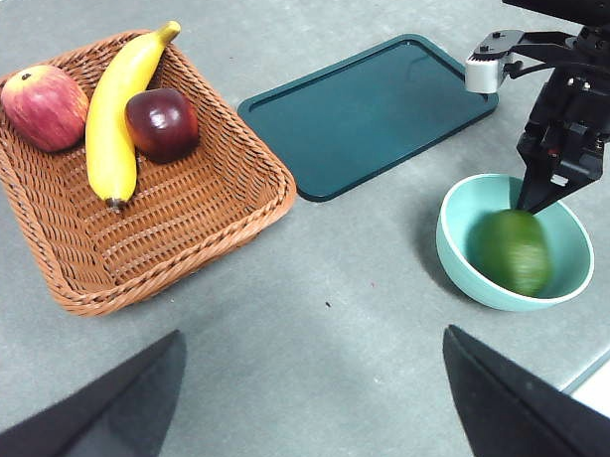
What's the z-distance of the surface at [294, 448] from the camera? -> 31.3 centimeters.
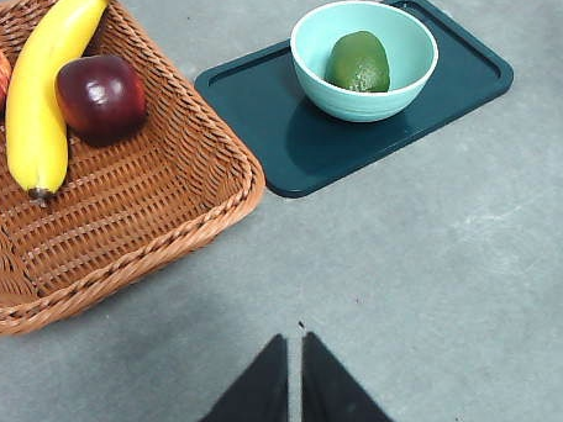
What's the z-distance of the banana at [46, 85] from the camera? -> 43.0 centimeters.
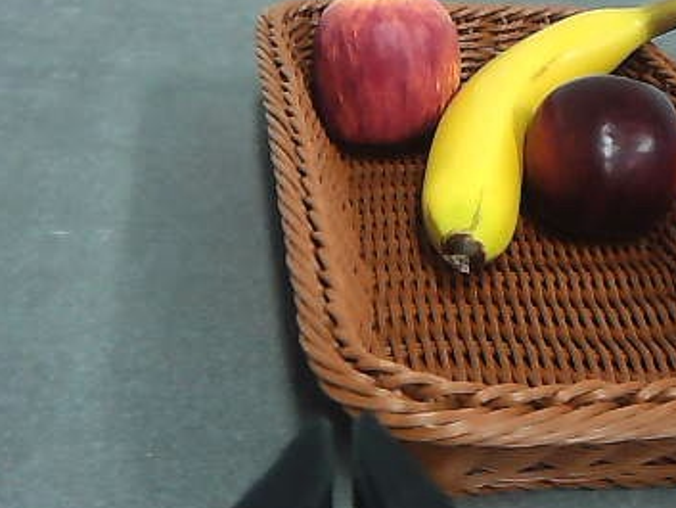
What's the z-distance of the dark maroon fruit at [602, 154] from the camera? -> 33.3 centimeters.
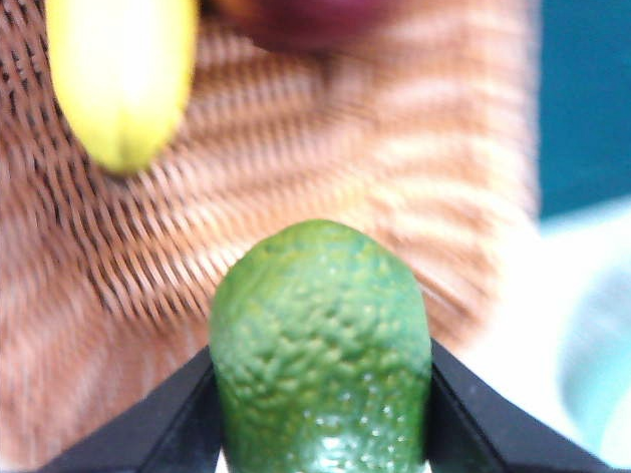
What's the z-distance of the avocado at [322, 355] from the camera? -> 7.8 centimeters.
